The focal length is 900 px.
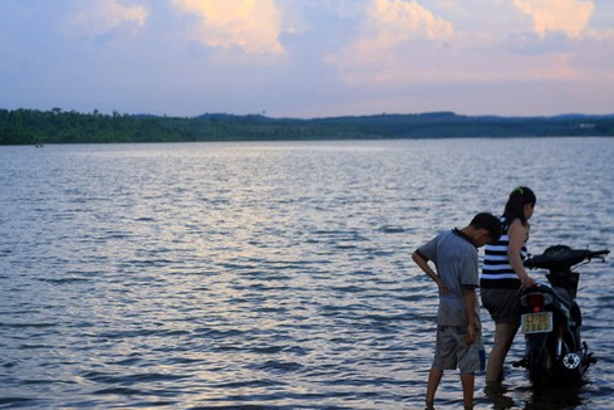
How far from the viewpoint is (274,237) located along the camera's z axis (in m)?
29.5

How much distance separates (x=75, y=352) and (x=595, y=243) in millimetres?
19661

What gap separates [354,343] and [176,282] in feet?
23.6

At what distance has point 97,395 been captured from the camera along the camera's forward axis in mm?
10528

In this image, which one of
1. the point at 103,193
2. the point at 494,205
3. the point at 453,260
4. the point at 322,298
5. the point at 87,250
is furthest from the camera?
the point at 103,193

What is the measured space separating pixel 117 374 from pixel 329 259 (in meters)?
12.5

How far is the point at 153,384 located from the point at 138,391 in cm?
37

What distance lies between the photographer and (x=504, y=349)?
35.3 feet

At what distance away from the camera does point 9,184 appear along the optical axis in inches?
2621

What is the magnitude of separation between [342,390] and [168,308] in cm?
622

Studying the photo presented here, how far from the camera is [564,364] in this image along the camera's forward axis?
34.9 ft

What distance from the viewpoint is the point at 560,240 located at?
2896 centimetres

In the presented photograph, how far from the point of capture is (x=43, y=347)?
516 inches

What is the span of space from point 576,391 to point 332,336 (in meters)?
4.27

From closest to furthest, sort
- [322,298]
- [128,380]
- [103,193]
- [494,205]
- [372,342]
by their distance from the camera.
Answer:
1. [128,380]
2. [372,342]
3. [322,298]
4. [494,205]
5. [103,193]

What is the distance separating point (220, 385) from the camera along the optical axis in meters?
11.0

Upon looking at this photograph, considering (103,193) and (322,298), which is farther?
(103,193)

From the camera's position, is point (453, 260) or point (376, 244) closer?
point (453, 260)

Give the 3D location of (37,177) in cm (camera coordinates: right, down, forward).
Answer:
(-2338, -234, 7730)

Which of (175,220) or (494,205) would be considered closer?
(175,220)

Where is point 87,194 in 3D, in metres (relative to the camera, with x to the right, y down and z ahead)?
(-13.45, -0.65, 54.76)

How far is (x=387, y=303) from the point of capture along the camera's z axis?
17.1 m

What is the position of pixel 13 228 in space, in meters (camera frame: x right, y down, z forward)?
(-10.67, 0.84, 32.35)
